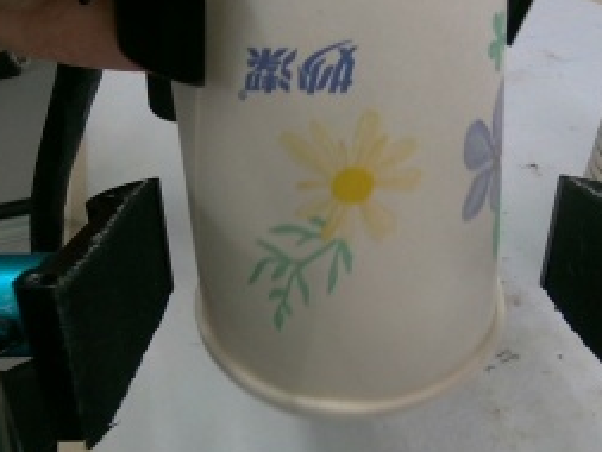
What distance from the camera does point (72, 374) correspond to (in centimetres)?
7.2

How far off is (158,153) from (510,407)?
27.0cm

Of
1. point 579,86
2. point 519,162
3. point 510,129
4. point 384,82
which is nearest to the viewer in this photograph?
point 384,82

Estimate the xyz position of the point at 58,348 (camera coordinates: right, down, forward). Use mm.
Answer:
(-33, 17, 71)

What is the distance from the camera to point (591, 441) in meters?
0.175

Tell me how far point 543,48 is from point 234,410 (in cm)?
40.4

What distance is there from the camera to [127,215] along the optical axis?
0.092 metres

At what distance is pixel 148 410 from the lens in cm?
20.3

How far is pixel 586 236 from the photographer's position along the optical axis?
95 mm

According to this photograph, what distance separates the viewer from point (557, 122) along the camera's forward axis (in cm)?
34.4

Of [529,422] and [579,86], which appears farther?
[579,86]

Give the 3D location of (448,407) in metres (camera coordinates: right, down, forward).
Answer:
(0.055, 0.068, 0.190)

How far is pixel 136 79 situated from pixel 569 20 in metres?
0.406

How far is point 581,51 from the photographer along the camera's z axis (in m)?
0.430

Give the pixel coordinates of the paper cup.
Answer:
(348, 177)

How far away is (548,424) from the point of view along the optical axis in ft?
0.594

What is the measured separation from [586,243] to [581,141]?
0.879ft

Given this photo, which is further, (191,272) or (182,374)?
(191,272)
